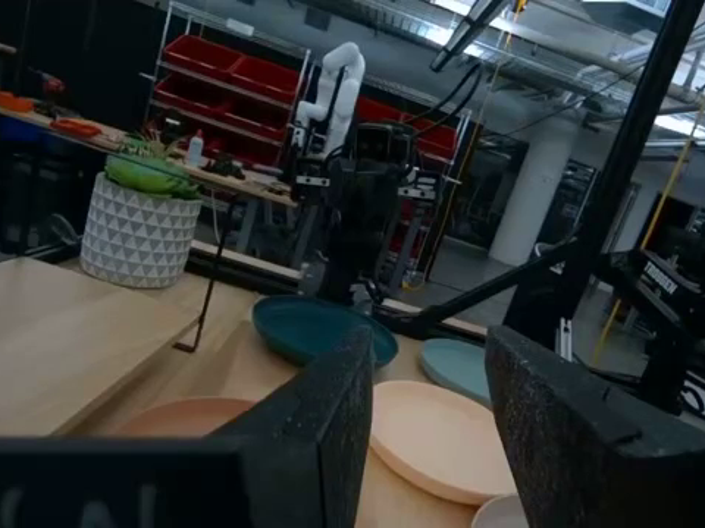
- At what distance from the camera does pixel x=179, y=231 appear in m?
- I'd estimate 0.655 metres.
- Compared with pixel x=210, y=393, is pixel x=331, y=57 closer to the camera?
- nope
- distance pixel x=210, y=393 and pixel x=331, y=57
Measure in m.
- Straight line: 2.391 metres.
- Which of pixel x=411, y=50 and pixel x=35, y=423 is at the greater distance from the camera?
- Pixel x=411, y=50 is more distant.
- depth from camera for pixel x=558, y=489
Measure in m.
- That's 0.069 metres.
